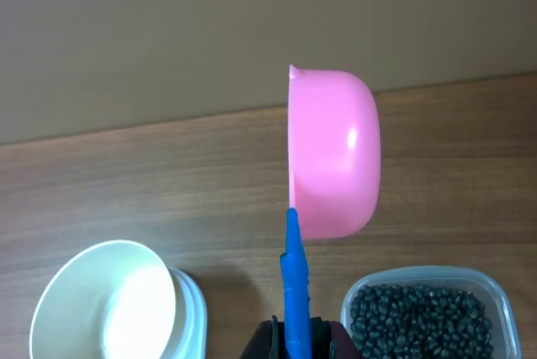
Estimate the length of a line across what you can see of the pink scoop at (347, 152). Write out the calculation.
Physical span ≈ 3.4 cm
Endpoints: (288, 152), (379, 152)
Span in pixels = 379 − 288 = 91 px
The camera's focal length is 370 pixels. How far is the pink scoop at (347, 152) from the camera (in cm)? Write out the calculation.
Distance = focal length × physical span ÷ span in pixels = 370 × 3.4 ÷ 91 = 13.8 cm
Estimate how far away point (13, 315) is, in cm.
52.2
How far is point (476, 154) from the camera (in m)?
0.493
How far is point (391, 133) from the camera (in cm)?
52.8
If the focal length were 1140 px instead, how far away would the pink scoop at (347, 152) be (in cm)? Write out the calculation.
Distance = focal length × physical span ÷ span in pixels = 1140 × 3.4 ÷ 91 = 42.6 cm
